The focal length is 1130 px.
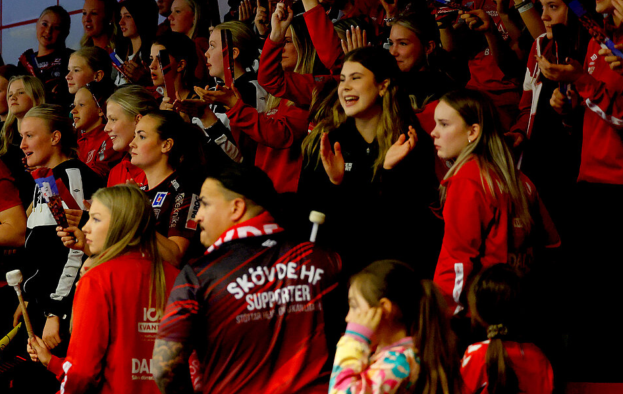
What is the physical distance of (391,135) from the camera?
16.5 ft

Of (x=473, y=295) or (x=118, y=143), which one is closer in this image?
(x=473, y=295)

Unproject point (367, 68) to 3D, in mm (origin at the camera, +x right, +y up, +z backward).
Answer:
(246, 574, -5052)

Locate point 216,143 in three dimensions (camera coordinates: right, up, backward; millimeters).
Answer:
(-488, 275, -5837)

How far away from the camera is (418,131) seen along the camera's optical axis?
5.04m

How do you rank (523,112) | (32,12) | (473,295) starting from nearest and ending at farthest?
(473,295) → (523,112) → (32,12)

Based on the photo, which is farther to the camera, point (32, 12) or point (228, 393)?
point (32, 12)

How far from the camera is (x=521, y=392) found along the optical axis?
408cm

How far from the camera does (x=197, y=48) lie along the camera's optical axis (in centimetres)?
732

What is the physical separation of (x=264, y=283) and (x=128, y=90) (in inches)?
94.8

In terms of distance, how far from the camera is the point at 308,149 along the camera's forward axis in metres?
5.30

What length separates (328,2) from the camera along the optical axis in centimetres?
739

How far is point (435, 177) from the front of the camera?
5119mm

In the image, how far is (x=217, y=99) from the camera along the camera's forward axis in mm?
5778

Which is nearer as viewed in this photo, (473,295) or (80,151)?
(473,295)

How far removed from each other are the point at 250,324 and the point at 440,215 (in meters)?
1.79

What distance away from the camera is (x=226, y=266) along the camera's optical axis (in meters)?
3.57

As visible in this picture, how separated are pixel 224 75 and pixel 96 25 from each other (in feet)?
9.00

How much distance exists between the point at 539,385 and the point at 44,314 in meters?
2.50

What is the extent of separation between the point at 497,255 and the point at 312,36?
2095 millimetres

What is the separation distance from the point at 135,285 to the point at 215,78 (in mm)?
2633

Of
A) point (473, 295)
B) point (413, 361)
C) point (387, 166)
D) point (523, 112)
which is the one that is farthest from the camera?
point (523, 112)

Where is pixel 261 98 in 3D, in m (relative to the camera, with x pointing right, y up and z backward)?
(-0.29, 0.59, -6.70)
